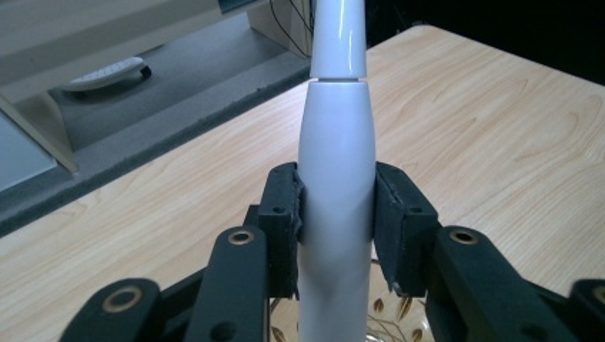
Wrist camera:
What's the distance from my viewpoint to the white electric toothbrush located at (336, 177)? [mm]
88 mm
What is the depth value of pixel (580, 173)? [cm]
26.2 cm
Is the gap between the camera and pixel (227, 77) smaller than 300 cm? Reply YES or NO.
YES
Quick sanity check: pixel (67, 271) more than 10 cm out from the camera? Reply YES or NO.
YES
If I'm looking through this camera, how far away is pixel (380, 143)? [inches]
12.2 in
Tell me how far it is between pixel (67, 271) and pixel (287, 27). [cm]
151.8 cm
